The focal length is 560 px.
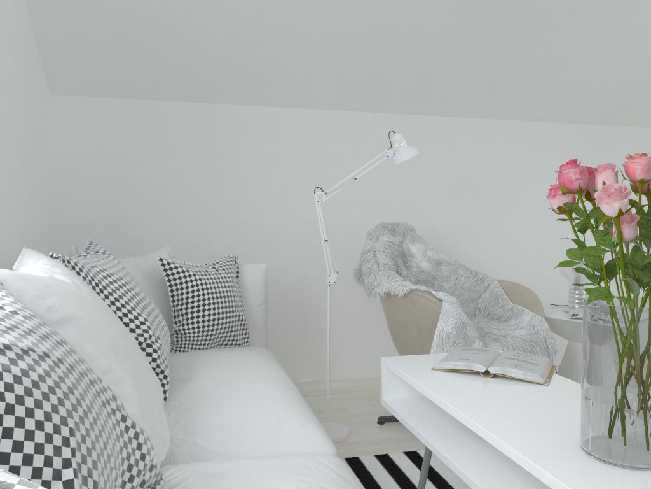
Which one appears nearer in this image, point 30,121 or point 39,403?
point 39,403

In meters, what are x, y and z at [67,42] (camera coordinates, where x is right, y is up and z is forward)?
(-1.24, 0.96, 2.70)

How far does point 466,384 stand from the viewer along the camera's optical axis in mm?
1597

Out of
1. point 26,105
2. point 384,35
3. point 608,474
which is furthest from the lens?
point 384,35

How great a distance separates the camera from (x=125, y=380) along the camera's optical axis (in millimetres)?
1198

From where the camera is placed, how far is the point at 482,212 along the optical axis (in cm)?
363

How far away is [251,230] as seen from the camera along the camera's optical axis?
3270mm

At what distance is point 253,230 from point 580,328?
5.88 feet

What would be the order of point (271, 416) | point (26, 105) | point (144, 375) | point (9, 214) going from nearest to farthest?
point (144, 375)
point (271, 416)
point (9, 214)
point (26, 105)

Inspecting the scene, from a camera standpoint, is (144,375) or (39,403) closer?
(39,403)

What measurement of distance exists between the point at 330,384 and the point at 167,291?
1.39m

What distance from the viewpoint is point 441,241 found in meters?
3.57

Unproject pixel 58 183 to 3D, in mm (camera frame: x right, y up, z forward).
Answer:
(-1424, 323, 3004)

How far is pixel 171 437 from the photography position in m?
1.43

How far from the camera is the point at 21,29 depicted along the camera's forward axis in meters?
2.44

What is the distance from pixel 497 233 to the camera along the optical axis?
3.67 meters

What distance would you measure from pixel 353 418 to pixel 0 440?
226 cm

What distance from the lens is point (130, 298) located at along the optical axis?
1670 millimetres

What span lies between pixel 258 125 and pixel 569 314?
1937 mm

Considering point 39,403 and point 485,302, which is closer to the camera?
point 39,403

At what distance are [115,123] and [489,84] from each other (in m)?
2.15

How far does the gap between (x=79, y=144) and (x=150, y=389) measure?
7.00ft

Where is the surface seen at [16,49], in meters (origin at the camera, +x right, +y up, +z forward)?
(-1.29, 0.81, 2.36)
